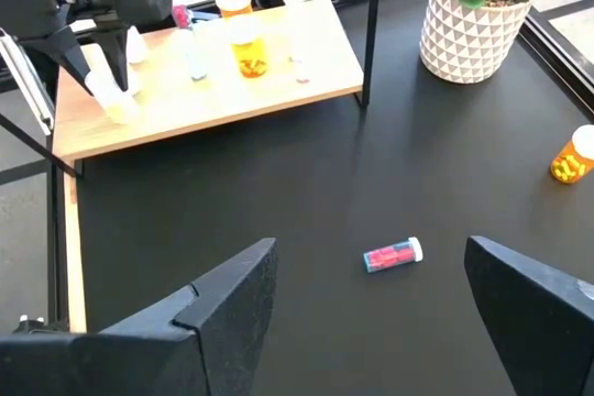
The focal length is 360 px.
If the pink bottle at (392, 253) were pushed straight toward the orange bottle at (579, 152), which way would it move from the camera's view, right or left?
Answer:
right
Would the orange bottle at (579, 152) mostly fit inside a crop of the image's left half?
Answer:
no
